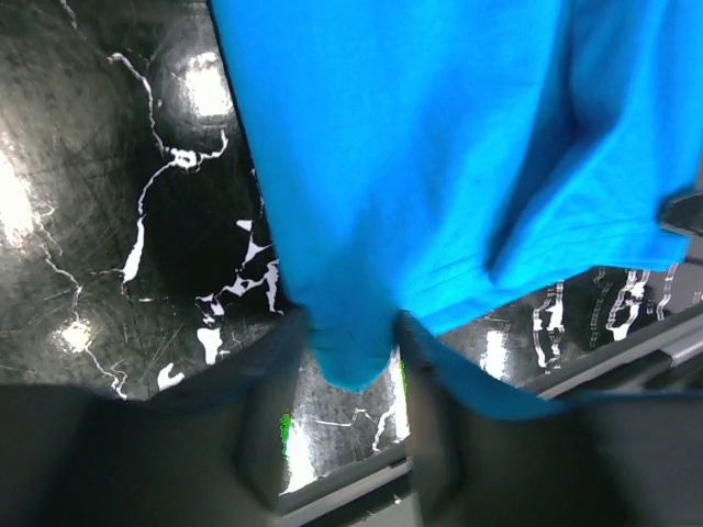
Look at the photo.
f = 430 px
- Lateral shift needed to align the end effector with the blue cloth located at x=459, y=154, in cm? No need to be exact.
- 4 centimeters to the right.
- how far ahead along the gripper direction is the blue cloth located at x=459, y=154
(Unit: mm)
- 38 millimeters.
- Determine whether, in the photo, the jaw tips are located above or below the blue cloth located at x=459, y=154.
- Below.
